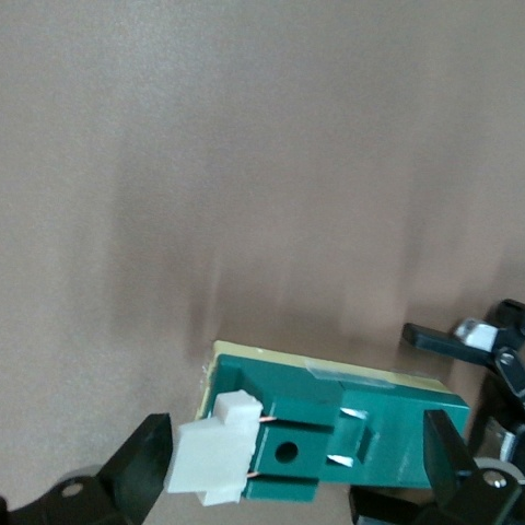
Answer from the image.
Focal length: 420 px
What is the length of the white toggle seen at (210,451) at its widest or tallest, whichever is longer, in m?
0.040 m

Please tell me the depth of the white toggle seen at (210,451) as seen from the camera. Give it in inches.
5.6 in

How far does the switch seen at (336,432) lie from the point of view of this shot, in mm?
174 mm

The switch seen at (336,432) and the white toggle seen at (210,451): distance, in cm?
5.4 cm

